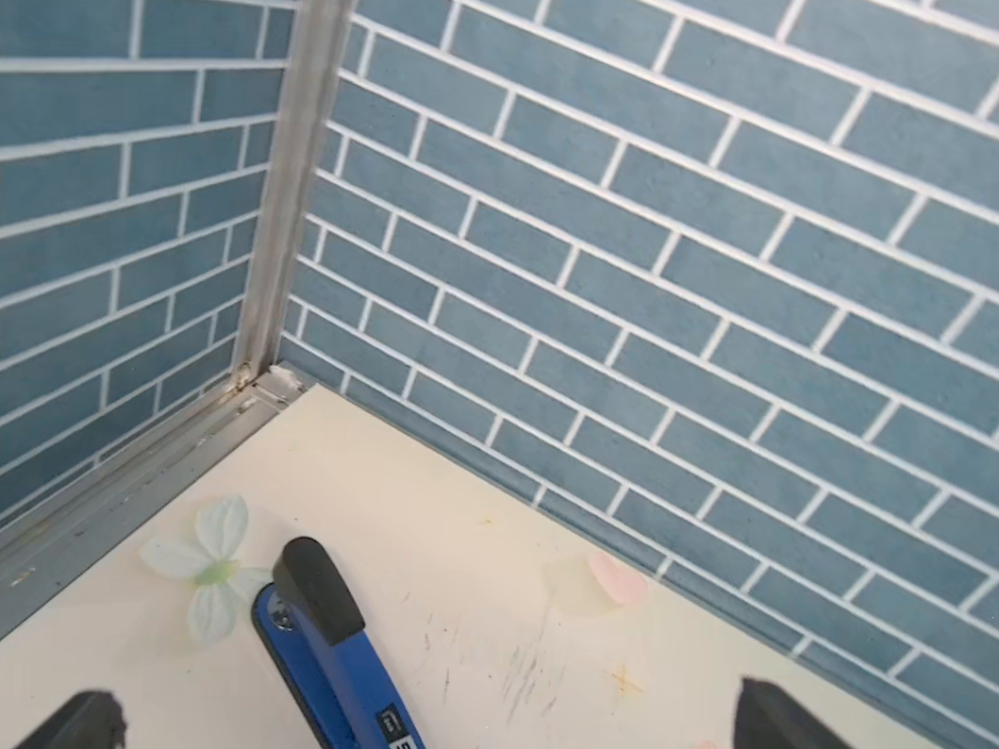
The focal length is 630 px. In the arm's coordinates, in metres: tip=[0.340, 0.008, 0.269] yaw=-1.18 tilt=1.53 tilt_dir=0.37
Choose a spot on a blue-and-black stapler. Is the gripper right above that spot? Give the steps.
Blue-and-black stapler: pixel (351, 690)
Spot straight below the gripper: below the image
Gap right in the image ≈ 0.042 m
Gap up in the image ≈ 0.146 m
Image right, in the arm's axes = (cos(yaw), sin(yaw)) = (cos(-1.18), sin(-1.18)) = (0.381, -0.925)
Image up, in the arm's axes = (-sin(yaw), cos(yaw)) = (0.925, 0.381)
Move = gap right * image right + gap up * image up = 0.042 * (0.381, -0.925) + 0.146 * (0.925, 0.381) = (0.151, 0.017) m
New position = tip + move = (0.340, 0.008) + (0.151, 0.017) = (0.491, 0.025) m
Length of the move = sqrt(0.151^2 + 0.017^2) = 0.152 m
Lined up (within 0.02 m)? 0.152 >= 0.02, so no
